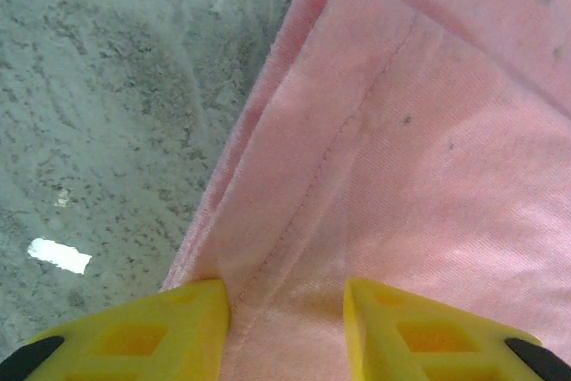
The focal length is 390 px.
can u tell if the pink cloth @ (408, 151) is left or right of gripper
right
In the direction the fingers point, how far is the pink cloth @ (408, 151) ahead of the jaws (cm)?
1.4
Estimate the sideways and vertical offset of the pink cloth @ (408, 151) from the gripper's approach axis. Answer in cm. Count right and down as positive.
[2.9, -3.2]
